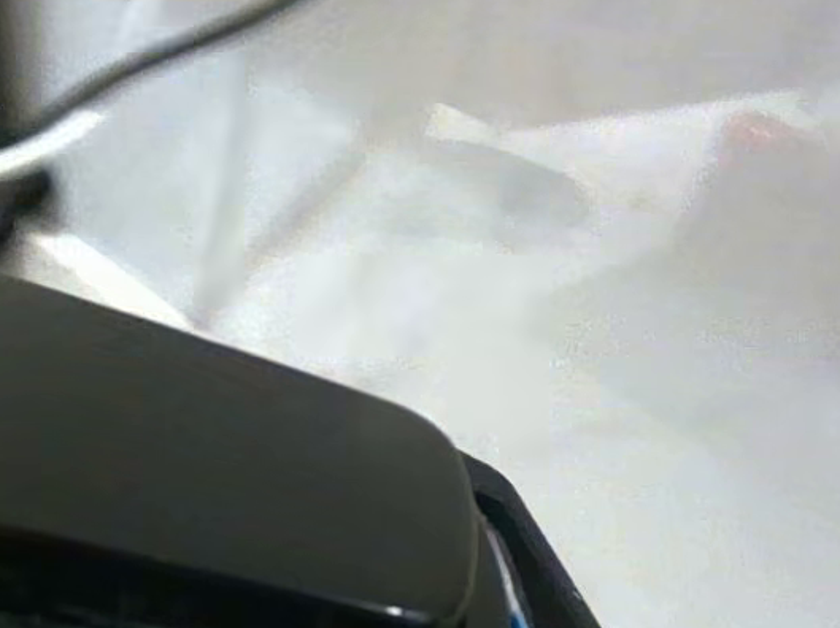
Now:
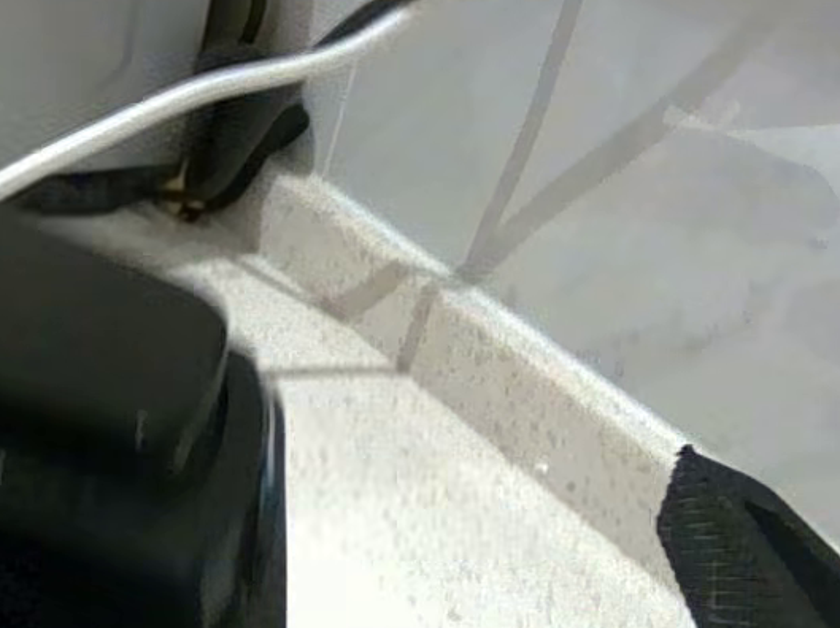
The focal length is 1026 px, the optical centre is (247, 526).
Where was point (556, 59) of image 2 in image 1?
[239, 130]
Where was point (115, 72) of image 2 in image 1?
out of view
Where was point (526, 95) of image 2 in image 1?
[221, 161]
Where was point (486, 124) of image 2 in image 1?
[194, 186]
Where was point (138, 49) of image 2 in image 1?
out of view
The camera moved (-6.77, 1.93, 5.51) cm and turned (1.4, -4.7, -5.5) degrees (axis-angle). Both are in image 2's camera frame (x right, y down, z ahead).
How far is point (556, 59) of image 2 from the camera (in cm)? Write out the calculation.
In image 1: (239, 130)
Lens distortion: small
With the camera's turn undone = (239, 130) rotated by (-1.4, 4.7, 5.5) degrees = (360, 162)
Shift in x = 360 − 556 = -196 px
Pixels from centre = 360 − 247 = 113 px
Depth = (focal length × move right − pixels from centre × move ahead) ÷ shift = (1026 × (-6.77) − 113 × 5.51) ÷ (-196) = (-6946.02 − 622.63) ÷ (-196) = -7568.65 ÷ (-196) = 38.6 cm
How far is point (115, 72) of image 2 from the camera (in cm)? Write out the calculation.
In image 1: out of view, so can't triangulate
Estimated depth ≈ 45.5 cm
